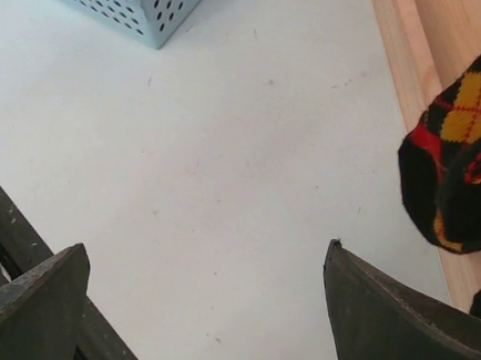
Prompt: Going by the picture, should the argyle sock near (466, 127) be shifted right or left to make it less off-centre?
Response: left

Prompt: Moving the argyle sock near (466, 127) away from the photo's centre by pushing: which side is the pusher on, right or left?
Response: left

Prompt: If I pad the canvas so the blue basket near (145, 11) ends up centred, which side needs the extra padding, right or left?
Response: left

